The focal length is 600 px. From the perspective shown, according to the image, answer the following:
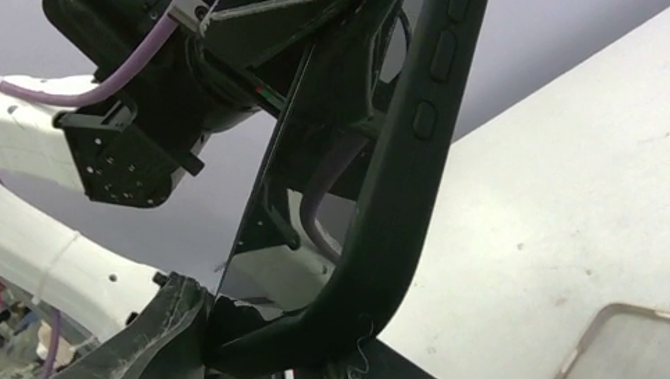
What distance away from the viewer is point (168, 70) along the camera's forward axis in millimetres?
301

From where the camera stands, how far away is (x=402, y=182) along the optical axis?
0.100 m

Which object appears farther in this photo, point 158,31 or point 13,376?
point 13,376

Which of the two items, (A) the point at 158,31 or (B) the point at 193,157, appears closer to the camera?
(A) the point at 158,31

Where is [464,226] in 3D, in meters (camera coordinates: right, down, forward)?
(0.122, 0.037, 0.598)

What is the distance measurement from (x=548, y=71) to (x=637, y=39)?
10.1 cm

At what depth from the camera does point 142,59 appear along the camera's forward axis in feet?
0.929

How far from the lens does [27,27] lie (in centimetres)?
64.2

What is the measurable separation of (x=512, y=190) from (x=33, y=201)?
57.9 centimetres

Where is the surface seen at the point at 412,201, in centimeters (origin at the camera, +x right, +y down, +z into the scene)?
(1.2, 0.2, 10.0)

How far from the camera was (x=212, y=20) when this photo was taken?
0.197 meters

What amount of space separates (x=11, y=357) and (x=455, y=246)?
0.840m

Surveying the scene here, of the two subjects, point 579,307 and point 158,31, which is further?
point 579,307

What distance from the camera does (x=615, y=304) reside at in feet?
1.401

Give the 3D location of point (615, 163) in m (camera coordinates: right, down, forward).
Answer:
(0.239, -0.022, 0.550)

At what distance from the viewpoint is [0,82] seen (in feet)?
1.206

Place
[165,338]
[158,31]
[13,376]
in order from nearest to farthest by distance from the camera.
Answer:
[165,338] < [158,31] < [13,376]

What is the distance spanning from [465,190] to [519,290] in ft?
0.564

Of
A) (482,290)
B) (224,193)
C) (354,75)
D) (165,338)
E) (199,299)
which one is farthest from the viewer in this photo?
(224,193)

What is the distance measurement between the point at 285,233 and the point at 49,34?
63.0 cm

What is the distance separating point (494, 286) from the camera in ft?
1.673

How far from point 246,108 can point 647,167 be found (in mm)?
380

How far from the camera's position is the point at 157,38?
0.272m
